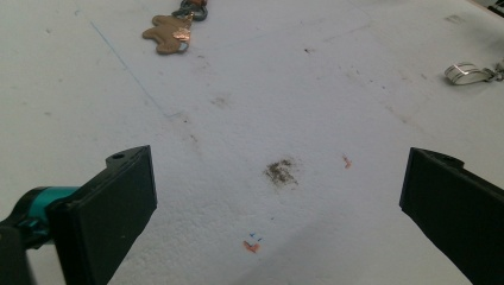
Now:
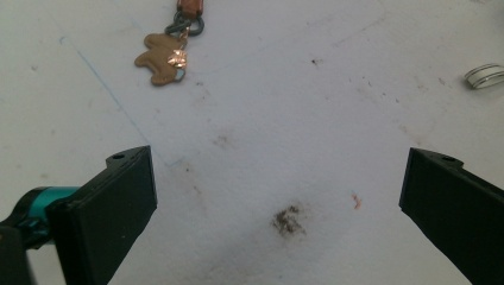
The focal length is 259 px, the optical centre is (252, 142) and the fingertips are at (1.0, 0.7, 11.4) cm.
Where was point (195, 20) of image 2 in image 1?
[199, 9]
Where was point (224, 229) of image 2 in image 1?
[218, 173]
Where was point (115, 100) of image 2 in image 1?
[122, 61]
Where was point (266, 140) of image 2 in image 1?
[261, 105]
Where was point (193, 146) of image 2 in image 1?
[192, 103]
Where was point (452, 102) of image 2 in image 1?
[434, 93]
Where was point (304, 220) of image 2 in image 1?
[296, 172]
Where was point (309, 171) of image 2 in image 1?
[301, 133]
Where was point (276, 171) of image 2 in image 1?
[270, 130]
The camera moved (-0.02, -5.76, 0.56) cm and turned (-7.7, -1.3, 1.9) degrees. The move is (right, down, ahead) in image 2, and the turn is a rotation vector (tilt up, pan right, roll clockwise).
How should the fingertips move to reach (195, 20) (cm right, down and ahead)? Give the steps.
In image 1: (199, 9)
Lens distortion: small
With the camera's turn undone = (199, 9) rotated by (7.7, 1.3, -1.9) degrees = (196, -36)
Parallax in y = -36 - 20 = -56 px
Pixels from centre = -36 - 142 = -178 px
Depth = (focal length * move down - pixels from centre * move ahead) / parallax = (259 * (-5.76) - (-178) * 0.56) / (-56) = (-1491.84 - (-99.68)) / (-56) = -1392.16 / (-56) = 24.9 cm
Right of the camera = (x - centre x) * depth / focal length = (195 - 252) * 24.9 / 259 = -5.5 cm
Down from the camera = (y - centre y) * depth / focal length = (20 - 142) * 24.9 / 259 = -11.7 cm
Offset = (right, down, depth) - fingertips = (-5.5, -11.7, 24.9) - (1.0, 0.7, 11.4) = (-6.5, -12.4, 13.5) cm
If I closed now, would that point be between the fingertips? no
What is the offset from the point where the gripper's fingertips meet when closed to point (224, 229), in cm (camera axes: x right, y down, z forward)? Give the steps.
In image 1: (218, 173)
Lens distortion: small
With the camera's turn undone = (218, 173) rotated by (7.7, 1.3, -1.9) degrees = (225, 139)
Parallax in y = 139 - 229 = -90 px
Pixels from centre = 139 - 142 = -3 px
Depth = (focal length * move down - pixels from centre * move ahead) / parallax = (259 * (-5.76) - (-3) * 0.56) / (-90) = (-1491.84 - (-1.68)) / (-90) = -1490.16 / (-90) = 16.6 cm
Right of the camera = (x - centre x) * depth / focal length = (224 - 252) * 16.6 / 259 = -1.8 cm
Down from the camera = (y - centre y) * depth / focal length = (229 - 142) * 16.6 / 259 = 5.6 cm
Offset = (right, down, depth) - fingertips = (-1.8, 5.6, 16.6) - (1.0, 0.7, 11.4) = (-2.8, 4.9, 5.2) cm
If I closed now, would that point be between the fingertips? no
